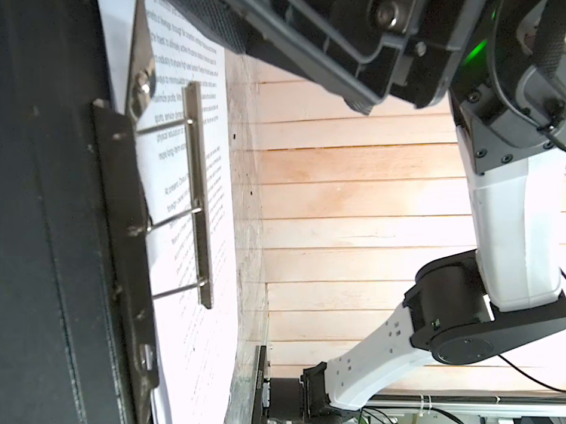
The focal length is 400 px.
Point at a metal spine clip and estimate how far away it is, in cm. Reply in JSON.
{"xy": [116, 129], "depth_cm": 10.8}
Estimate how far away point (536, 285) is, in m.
0.353
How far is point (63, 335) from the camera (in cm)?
9.3
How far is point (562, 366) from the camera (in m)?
0.960
